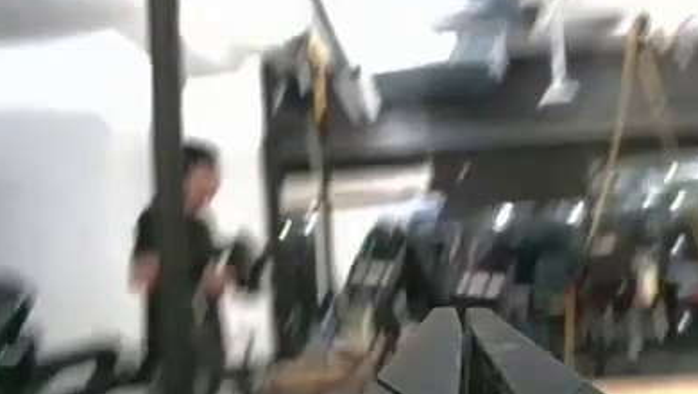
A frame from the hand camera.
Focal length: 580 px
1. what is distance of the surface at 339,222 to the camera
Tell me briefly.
The range from the camera to the surface at 339,222 is 456.3 cm.
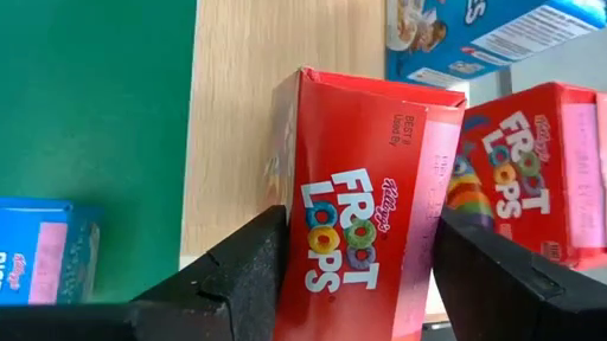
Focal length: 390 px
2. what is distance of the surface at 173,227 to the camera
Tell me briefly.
The range from the camera to the surface at 173,227 is 34.1 cm.
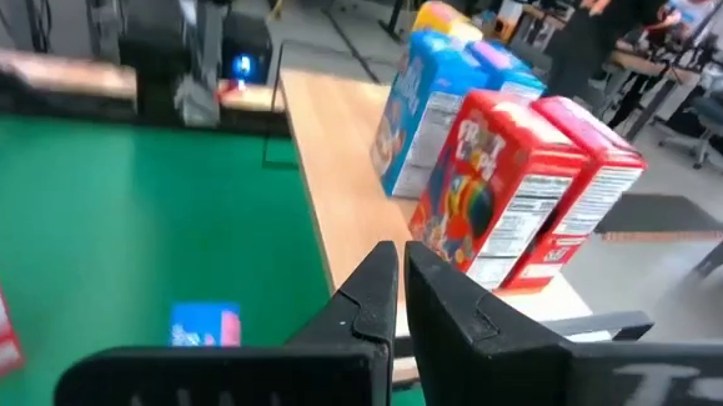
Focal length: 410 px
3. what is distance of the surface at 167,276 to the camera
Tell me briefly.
The range from the camera to the surface at 167,276 is 40.0 cm.
